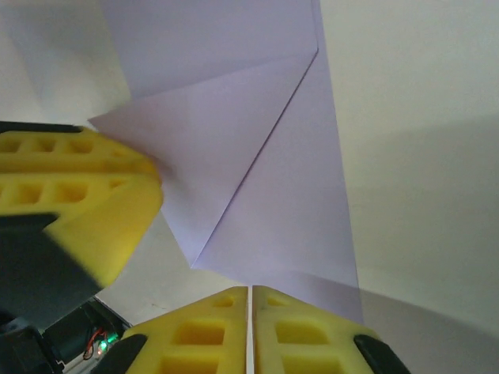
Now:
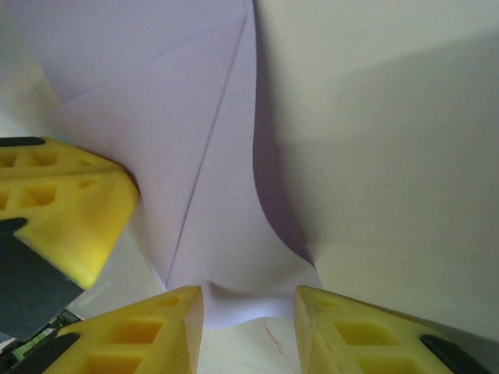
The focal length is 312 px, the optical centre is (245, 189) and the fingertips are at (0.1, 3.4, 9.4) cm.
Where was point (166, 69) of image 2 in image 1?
[235, 84]
